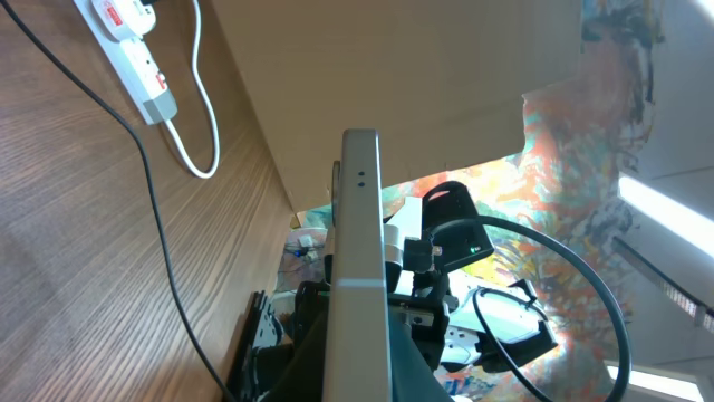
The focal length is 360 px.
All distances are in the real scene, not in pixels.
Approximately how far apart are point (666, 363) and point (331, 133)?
4054 mm

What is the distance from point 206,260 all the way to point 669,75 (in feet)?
10.004

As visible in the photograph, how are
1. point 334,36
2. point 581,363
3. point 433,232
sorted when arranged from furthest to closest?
point 581,363, point 334,36, point 433,232

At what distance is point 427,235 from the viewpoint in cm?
26.7

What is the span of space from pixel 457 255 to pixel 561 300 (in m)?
3.488

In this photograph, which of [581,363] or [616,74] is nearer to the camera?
[616,74]

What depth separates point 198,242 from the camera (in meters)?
0.510

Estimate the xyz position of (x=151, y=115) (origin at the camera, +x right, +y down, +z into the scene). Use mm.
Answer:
(-261, -109, 453)

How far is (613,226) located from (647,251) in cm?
31.1

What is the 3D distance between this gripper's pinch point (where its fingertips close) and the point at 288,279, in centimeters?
266.7

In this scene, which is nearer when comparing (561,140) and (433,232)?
(433,232)

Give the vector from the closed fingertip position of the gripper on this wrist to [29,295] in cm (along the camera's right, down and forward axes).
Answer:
(-24.9, 3.7, 17.7)

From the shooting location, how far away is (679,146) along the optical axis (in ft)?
8.206

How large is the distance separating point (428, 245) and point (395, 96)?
2.346ft

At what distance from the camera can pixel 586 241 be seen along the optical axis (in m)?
2.947

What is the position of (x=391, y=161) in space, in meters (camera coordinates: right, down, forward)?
(0.086, -0.106, 0.945)

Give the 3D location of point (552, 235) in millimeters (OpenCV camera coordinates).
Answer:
(1587, 270, 2929)

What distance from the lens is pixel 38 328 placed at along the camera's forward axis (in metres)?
0.273

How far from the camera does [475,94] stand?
2.852 feet

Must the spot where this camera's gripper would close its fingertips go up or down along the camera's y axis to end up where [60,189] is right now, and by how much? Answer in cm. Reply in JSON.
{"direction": "up", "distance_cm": 4.5}

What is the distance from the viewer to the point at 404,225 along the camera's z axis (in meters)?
0.204

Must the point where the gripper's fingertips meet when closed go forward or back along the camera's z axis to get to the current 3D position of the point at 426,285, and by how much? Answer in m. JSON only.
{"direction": "forward", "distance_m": 0.210}

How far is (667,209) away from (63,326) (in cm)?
270.6

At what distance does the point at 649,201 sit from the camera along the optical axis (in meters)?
2.196

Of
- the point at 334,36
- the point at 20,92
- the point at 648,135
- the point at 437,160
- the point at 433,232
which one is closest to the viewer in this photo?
the point at 433,232

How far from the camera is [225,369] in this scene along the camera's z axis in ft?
1.655
